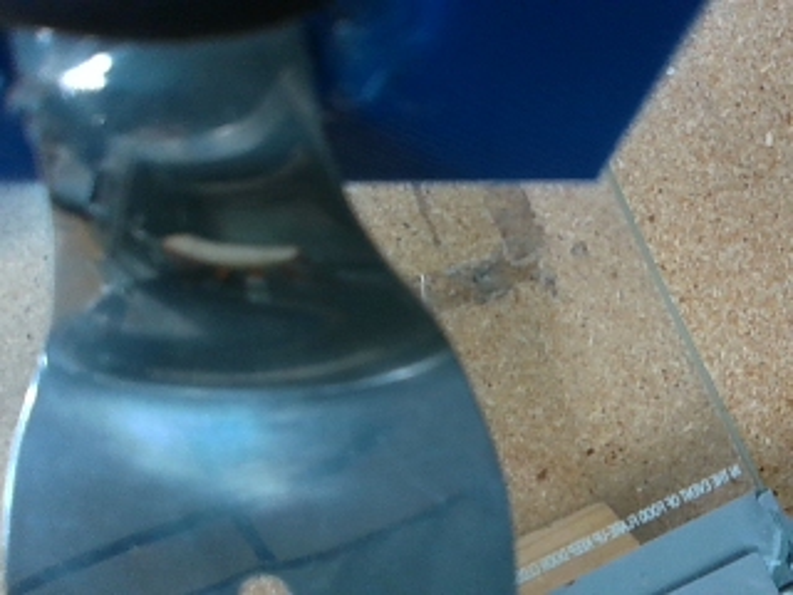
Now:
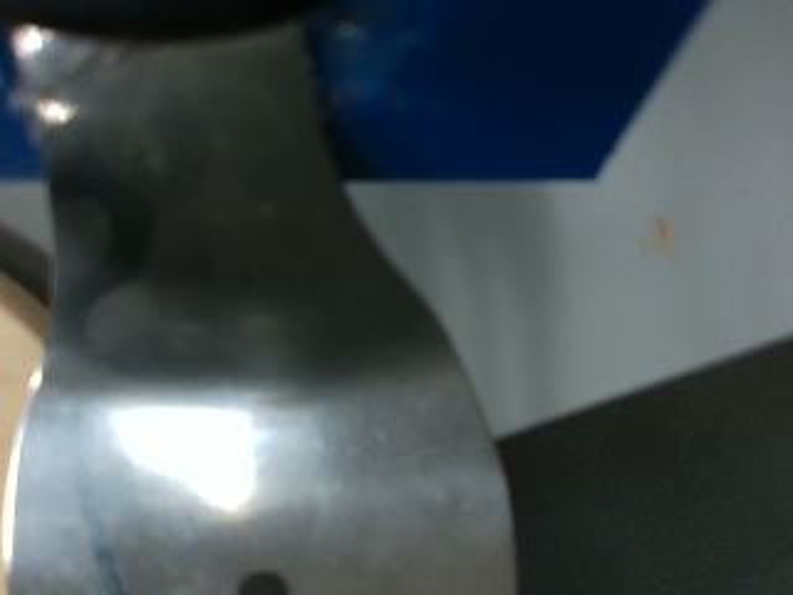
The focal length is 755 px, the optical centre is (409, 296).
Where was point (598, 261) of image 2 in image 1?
out of view
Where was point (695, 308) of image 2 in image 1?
out of view
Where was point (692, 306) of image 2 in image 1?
out of view
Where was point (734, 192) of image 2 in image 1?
out of view
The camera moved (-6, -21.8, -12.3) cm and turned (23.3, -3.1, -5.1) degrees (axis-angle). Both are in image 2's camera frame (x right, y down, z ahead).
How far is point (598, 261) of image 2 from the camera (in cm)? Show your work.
Match in image 1: out of view, so can't triangulate
Depth by eye ≈ 40.2 cm
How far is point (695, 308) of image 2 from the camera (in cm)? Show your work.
Match in image 1: out of view, so can't triangulate
Depth by eye ≈ 39.3 cm
